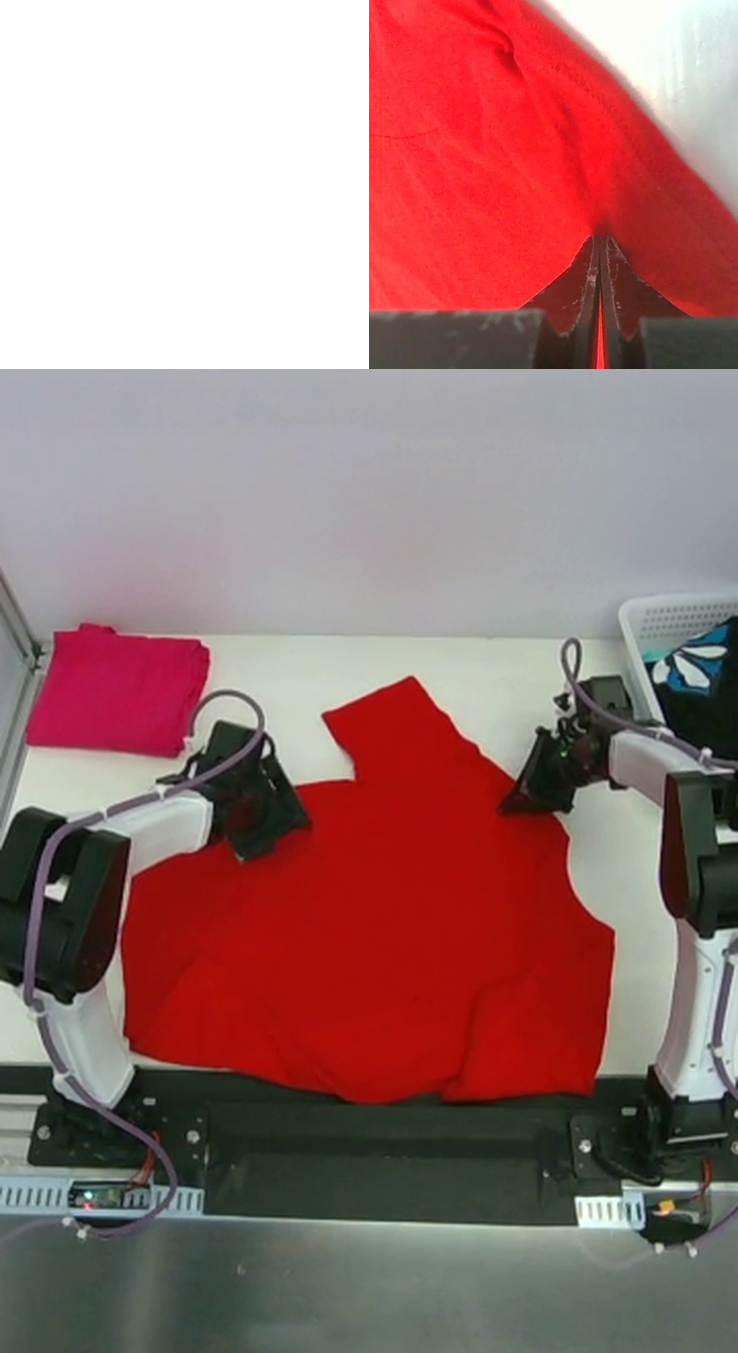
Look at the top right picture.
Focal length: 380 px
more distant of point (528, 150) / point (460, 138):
point (460, 138)
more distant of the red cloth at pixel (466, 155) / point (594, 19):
red cloth at pixel (466, 155)
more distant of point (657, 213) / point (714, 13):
point (657, 213)
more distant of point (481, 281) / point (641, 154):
point (481, 281)
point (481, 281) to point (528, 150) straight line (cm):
12
